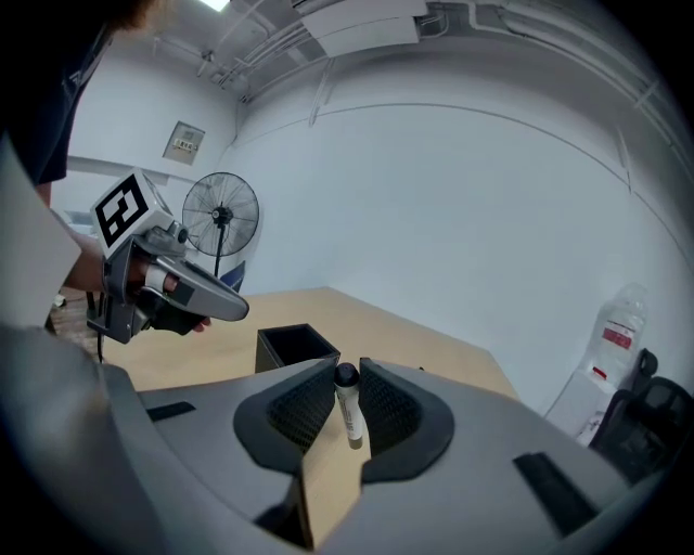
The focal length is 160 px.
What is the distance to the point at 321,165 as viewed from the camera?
1.053 metres

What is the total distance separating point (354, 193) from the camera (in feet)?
3.090

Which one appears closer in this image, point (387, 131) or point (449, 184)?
point (449, 184)

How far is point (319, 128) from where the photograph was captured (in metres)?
1.067

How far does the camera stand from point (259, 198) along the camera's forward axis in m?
1.382

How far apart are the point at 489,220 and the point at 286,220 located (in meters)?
1.309

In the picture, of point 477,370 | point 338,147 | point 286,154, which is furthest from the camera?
point 286,154

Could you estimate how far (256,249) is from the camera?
54.35 inches

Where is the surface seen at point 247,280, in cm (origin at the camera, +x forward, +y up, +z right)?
(144.6, -3.4, -97.3)

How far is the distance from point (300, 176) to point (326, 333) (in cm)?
120.7

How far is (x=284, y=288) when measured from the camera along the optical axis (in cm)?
121.7

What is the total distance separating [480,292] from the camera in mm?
657

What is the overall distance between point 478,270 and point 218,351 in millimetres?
988

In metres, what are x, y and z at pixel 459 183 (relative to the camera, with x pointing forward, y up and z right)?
(0.677, 0.476, 0.568)

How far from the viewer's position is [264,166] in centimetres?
137.7

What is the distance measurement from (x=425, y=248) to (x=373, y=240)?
28.4 cm

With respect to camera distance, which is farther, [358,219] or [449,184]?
[358,219]

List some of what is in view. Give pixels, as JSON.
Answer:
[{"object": "pen", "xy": [350, 410]}]
